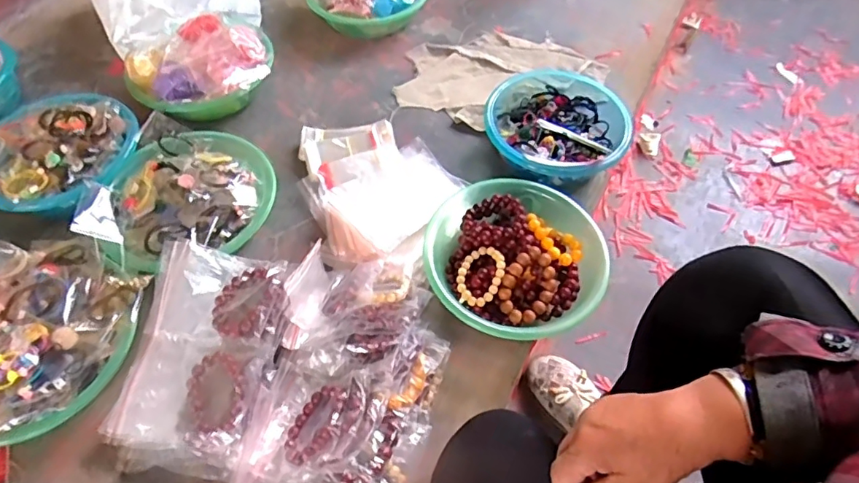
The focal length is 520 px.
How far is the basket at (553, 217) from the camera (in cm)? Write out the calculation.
Edges: (422, 259), (609, 259)
True size ≈ 25.7 cm
Size in the image = 609 − 422 = 187 px
Distance = focal length × true size / size in the image = 520 × 25.7 / 187 = 71.5 cm
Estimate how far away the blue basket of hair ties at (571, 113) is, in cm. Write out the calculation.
Edges: (484, 127), (633, 127)
True size ≈ 24.4 cm
Size in the image = 633 − 484 = 149 px
Distance = focal length × true size / size in the image = 520 × 24.4 / 149 = 85.2 cm
